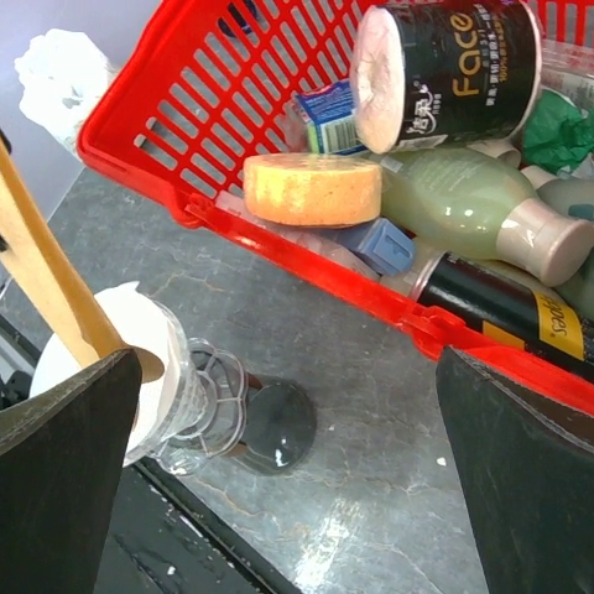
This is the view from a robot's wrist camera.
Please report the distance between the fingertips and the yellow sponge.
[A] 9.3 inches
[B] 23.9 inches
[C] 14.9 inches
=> A
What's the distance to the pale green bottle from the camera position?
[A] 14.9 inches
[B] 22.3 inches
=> A
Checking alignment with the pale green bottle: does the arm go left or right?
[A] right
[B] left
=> A
